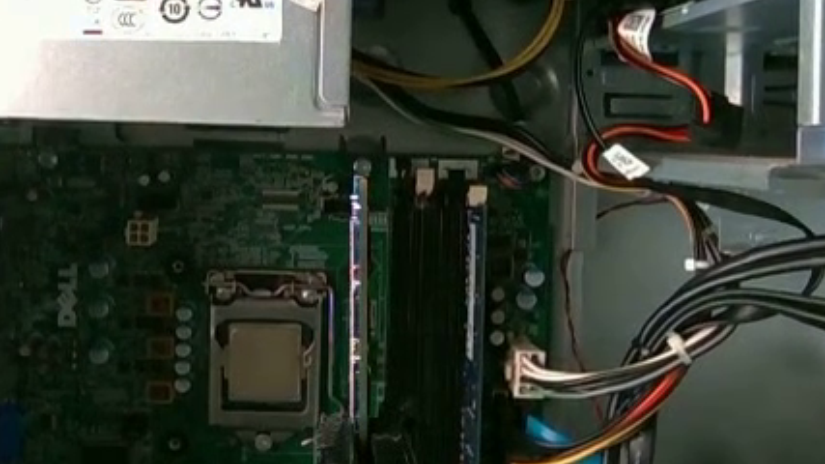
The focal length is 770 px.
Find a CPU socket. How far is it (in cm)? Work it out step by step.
Position in the image: (267, 356)
Opposite edges: (268, 271), (268, 432)
Apparent span = 432 - 271 = 161 px
True span ≈ 6.6 cm
Depth = focal length · true span / apparent span = 770 · 6.6 / 161 = 31.6 cm
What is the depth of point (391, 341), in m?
0.313
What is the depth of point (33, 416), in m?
0.321
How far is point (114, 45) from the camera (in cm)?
17.8
